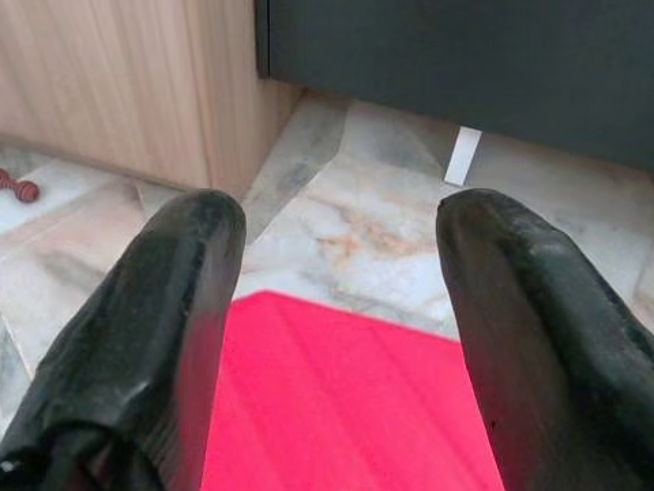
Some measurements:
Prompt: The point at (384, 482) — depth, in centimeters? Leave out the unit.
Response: 31.6

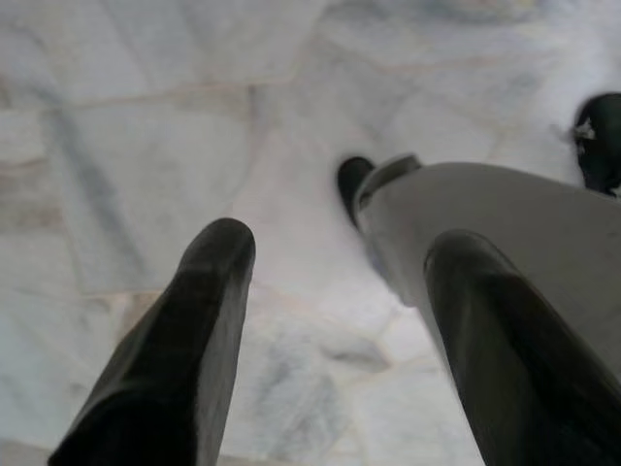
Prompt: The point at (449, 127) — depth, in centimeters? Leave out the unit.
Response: 57.8

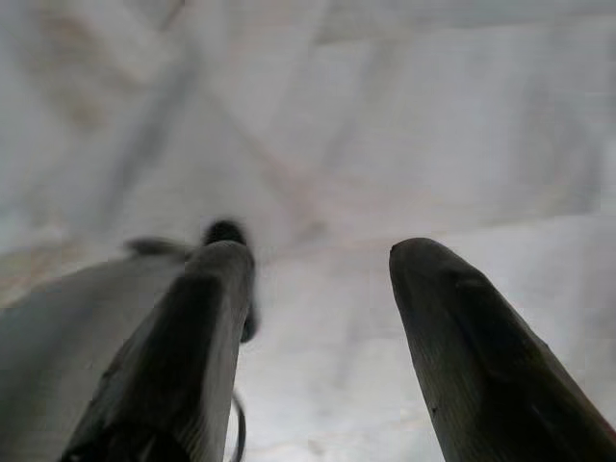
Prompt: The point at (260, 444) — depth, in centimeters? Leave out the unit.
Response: 63.6

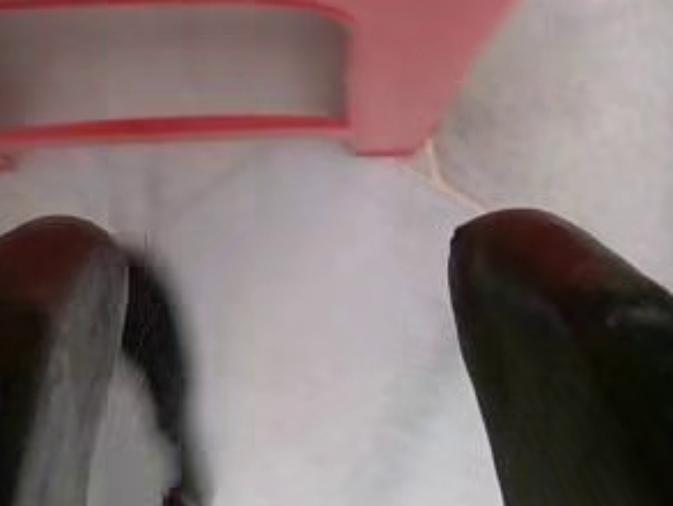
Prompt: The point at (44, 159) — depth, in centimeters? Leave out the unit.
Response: 59.7

